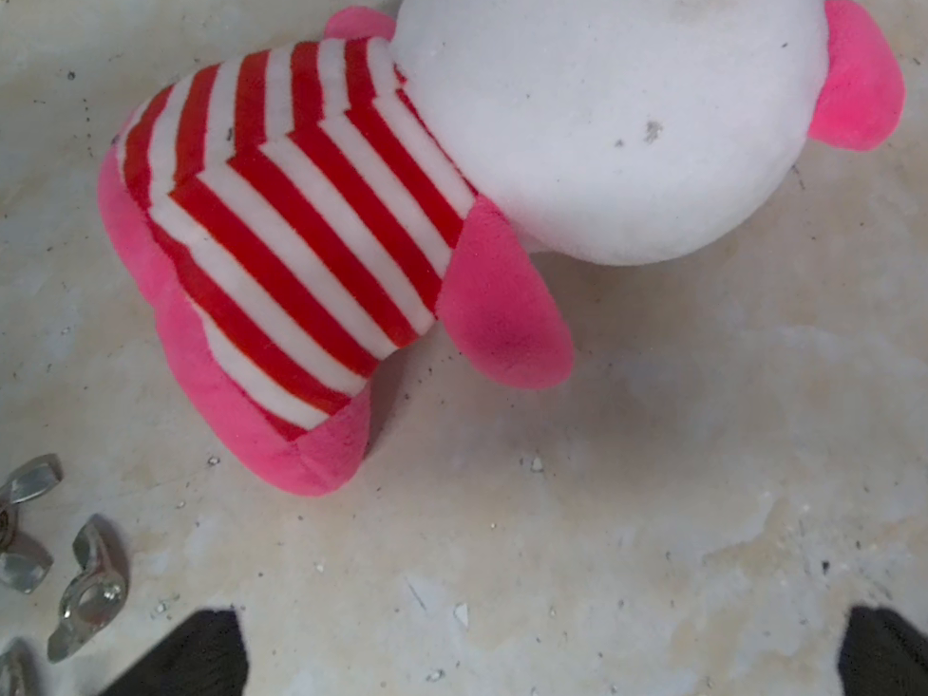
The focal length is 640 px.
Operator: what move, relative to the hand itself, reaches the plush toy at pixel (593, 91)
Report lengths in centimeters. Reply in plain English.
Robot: Head 1.5 centimeters to the right, 6.1 centimeters up and 7.5 centimeters forward.
